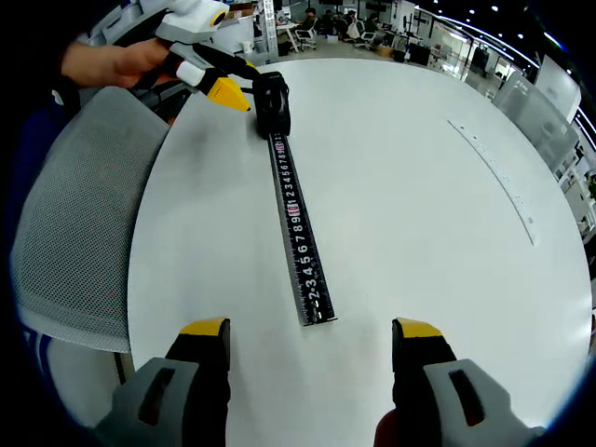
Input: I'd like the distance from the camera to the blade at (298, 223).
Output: approx. 0.173 metres
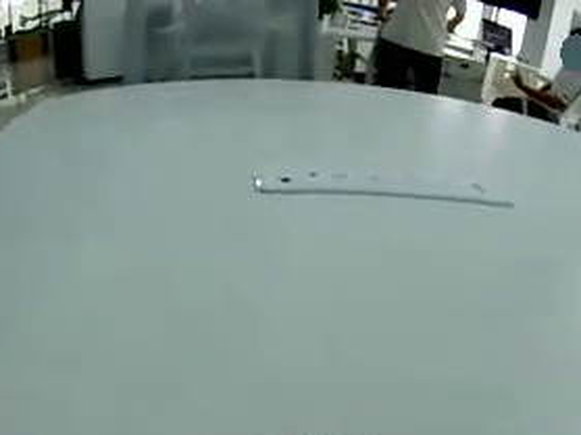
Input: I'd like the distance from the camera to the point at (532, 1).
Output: approx. 3.326 metres
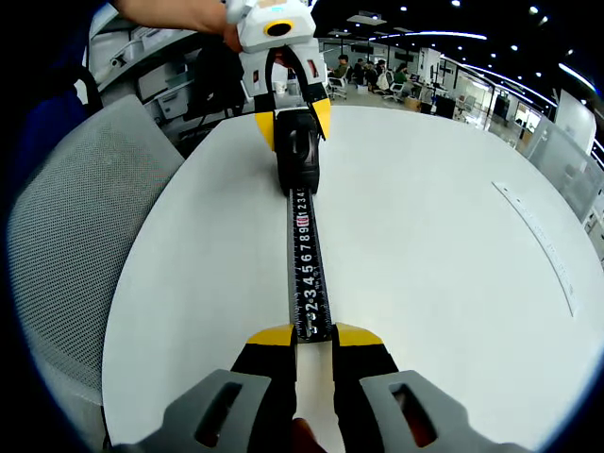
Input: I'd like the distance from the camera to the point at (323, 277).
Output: approx. 0.135 metres
